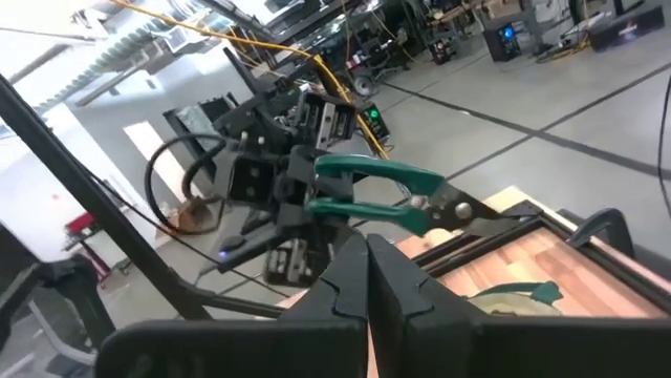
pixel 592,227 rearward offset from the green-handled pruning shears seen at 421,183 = 1ft
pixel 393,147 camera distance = 14ft
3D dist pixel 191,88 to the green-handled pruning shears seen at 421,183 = 20ft
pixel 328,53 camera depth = 19ft
